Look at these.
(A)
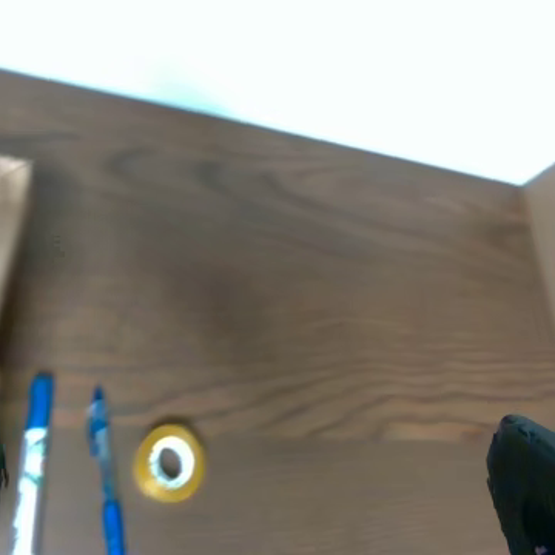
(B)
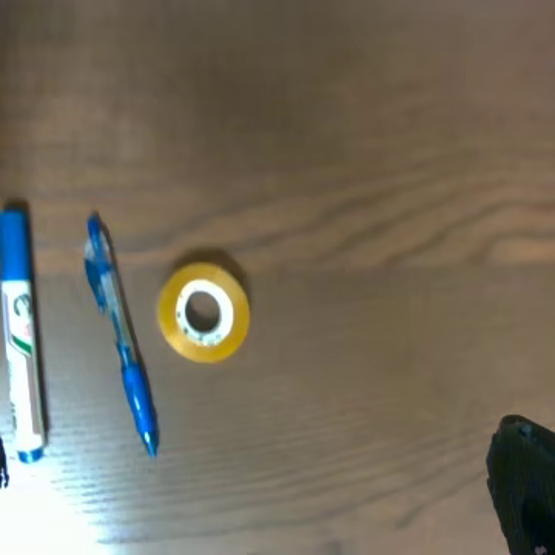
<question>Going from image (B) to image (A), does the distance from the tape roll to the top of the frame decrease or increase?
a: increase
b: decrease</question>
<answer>a</answer>
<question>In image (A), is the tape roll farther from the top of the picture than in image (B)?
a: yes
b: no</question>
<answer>a</answer>
